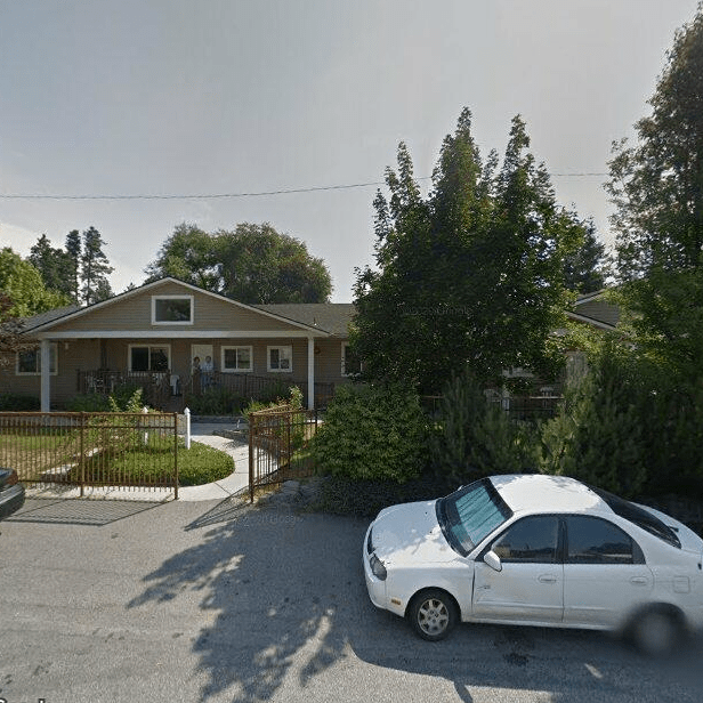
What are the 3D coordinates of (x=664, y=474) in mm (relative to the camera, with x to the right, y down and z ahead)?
(4738, 1855, 6018)

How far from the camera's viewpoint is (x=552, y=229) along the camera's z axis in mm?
6777

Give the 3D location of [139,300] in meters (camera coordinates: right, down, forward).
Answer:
(-8.34, -2.00, 15.64)

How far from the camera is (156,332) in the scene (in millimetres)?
15367

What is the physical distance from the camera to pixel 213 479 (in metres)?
7.90

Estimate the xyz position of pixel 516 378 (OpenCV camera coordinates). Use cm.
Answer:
(307, 50, 742)

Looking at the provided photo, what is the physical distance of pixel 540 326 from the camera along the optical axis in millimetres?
6713

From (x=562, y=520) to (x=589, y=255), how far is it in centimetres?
4959

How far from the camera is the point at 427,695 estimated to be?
295 cm

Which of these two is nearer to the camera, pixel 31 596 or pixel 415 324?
pixel 31 596

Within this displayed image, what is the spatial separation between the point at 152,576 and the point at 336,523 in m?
2.55

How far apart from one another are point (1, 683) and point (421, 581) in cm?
337

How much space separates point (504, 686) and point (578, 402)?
165 inches

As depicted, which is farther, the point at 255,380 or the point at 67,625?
the point at 255,380

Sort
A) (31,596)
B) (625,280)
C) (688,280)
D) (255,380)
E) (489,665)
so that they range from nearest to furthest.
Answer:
(489,665)
(31,596)
(688,280)
(625,280)
(255,380)

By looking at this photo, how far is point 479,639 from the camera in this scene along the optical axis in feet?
11.9

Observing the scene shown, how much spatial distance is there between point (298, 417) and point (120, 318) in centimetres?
1133

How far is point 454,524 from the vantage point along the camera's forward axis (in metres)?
4.25

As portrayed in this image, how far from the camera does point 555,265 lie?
671 centimetres

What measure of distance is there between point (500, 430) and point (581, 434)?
1.16 meters

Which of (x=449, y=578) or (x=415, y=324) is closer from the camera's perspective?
(x=449, y=578)

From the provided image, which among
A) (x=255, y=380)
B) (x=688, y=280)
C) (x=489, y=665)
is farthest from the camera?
(x=255, y=380)

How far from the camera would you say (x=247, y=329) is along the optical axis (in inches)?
606
